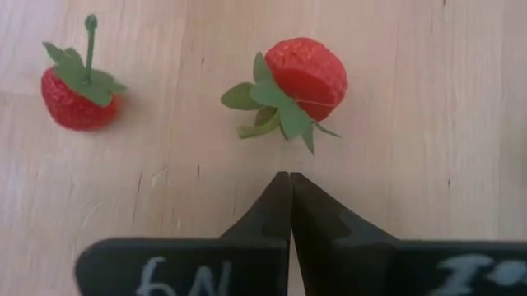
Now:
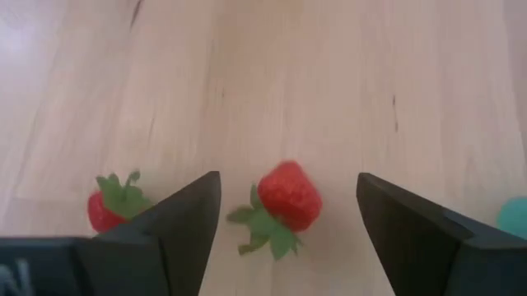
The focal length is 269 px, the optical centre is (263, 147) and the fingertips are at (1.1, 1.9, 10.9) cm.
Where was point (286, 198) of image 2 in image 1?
[303, 64]
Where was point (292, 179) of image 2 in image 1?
[311, 49]
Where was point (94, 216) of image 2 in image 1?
[51, 100]
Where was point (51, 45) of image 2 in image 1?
out of view
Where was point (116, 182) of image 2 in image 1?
[76, 57]
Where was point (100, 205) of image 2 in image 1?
[57, 83]
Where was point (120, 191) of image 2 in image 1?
[82, 69]
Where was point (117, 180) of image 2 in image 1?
[77, 55]
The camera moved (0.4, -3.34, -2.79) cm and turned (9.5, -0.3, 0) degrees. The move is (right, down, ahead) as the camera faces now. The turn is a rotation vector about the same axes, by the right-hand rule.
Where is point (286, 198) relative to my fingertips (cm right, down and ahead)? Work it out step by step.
Same point in image 1: (303, 64)
Lens distortion: small
With the camera's turn undone = (303, 64) rotated by (-9.5, 0.3, 0) degrees = (303, 111)
Parallax in y = 111 - 198 = -87 px
Pixels from centre = 111 - 147 = -36 px
Depth = (focal length · move down - pixels from centre · move ahead) / parallax = (269 · (-3.34) - (-36) · (-2.79)) / (-87) = (-898.46 - 100.44) / (-87) = -998.9 / (-87) = 11.5 cm
Right of the camera = (x - centre x) · depth / focal length = (286 - 263) · 11.5 / 269 = 1.0 cm
Down from the camera = (y - centre y) · depth / focal length = (198 - 147) · 11.5 / 269 = 2.2 cm
Offset = (right, down, depth) - fingertips = (1.0, 2.2, 11.5) - (1.1, 1.9, 10.9) = (-0.1, 0.3, 0.6) cm
Would closing now pinch that exact spot? yes
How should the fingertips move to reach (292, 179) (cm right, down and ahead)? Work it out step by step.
Same point in image 1: (311, 49)
Lens distortion: small
With the camera's turn undone = (311, 49) rotated by (-9.5, 0.3, 0) degrees = (310, 97)
Parallax in y = 97 - 179 = -82 px
Pixels from centre = 97 - 147 = -50 px
Depth = (focal length · move down - pixels from centre · move ahead) / parallax = (269 · (-3.34) - (-50) · (-2.79)) / (-82) = (-898.46 - 139.5) / (-82) = -1037.96 / (-82) = 12.7 cm
Right of the camera = (x - centre x) · depth / focal length = (292 - 263) · 12.7 / 269 = 1.4 cm
Down from the camera = (y - centre y) · depth / focal length = (179 - 147) · 12.7 / 269 = 1.5 cm
Offset = (right, down, depth) - fingertips = (1.4, 1.5, 12.7) - (1.1, 1.9, 10.9) = (0.3, -0.4, 1.8) cm
Would closing now pinch that exact spot? no
